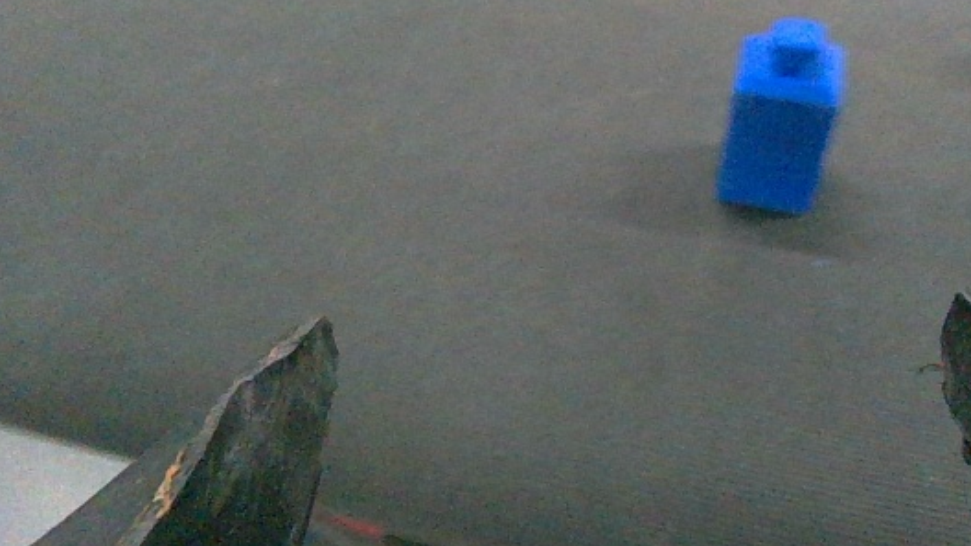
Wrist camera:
**Question:** In the real world, how wide is the blue bin? Tell me briefly.
**Answer:** A grasp on the blue bin requires a jaw opening of about 1.8 inches.

